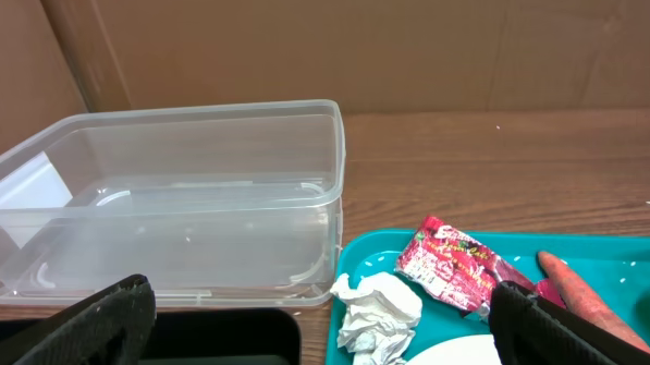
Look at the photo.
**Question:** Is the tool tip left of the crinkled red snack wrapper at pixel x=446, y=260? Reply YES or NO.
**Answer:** YES

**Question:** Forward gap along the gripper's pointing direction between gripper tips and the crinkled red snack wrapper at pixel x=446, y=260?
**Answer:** 15.8 cm

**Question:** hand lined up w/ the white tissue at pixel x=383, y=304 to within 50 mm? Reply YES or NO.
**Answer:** NO

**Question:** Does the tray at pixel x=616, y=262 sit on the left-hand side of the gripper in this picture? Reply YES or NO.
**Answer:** NO

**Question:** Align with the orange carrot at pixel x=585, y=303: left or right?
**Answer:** right

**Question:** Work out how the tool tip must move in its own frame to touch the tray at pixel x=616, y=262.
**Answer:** 25.4 cm to the right; 13.2 cm down; 16.6 cm forward

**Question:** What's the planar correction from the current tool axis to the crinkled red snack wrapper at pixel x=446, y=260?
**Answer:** 10.3 cm to the right; 12.4 cm down

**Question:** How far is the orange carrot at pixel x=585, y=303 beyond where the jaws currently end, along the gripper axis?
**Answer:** 11.1 cm

